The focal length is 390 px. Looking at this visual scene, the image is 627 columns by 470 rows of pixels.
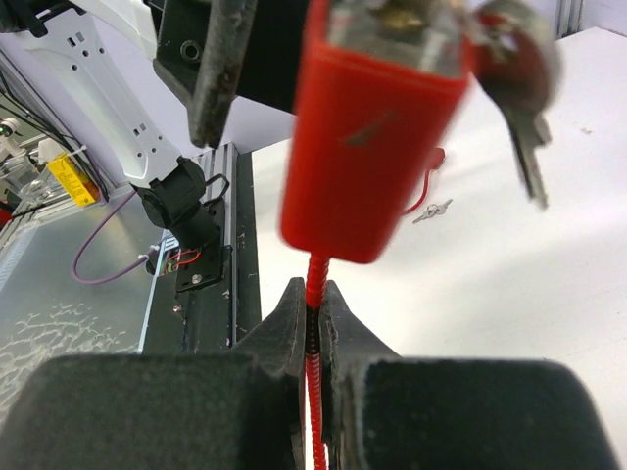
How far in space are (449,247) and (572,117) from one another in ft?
0.999

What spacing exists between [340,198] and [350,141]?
0.49 inches

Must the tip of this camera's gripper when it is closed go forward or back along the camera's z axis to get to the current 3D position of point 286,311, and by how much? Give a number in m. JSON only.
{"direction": "back", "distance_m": 0.045}

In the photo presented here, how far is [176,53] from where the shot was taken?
4.68 inches

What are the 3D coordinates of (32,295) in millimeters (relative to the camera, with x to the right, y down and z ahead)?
(-495, 97, 660)

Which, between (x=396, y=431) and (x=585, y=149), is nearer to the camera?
(x=396, y=431)

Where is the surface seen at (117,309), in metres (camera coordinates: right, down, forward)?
(-0.295, 0.104, 0.561)

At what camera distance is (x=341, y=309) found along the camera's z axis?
107 millimetres

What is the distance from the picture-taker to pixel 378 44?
0.062 meters

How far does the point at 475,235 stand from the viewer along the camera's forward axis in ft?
1.519

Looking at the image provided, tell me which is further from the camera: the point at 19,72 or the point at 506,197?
the point at 19,72

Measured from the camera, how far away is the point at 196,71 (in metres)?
0.119

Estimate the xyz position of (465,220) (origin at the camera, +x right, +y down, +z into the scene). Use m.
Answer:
(0.188, -0.024, 0.483)

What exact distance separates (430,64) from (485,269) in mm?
406

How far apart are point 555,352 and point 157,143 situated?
0.491 metres

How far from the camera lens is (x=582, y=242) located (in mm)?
413

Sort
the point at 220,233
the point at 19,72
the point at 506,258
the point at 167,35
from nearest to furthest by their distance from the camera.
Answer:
1. the point at 167,35
2. the point at 506,258
3. the point at 220,233
4. the point at 19,72

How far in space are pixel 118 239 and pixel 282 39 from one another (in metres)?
0.680

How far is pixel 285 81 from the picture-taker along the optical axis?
0.135 m

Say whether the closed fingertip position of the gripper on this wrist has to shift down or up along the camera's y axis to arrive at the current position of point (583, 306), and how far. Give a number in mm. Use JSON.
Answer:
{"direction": "down", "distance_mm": 46}

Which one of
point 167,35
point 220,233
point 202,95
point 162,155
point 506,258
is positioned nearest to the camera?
point 202,95

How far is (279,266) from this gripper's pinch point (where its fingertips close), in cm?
38.3

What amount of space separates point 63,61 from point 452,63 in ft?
1.466

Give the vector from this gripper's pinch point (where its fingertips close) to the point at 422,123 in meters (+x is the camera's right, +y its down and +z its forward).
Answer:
(0.019, -0.039, -0.083)

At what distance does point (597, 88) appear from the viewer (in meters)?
0.587

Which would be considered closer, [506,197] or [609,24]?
[506,197]

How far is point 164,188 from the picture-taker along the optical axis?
1.642 feet
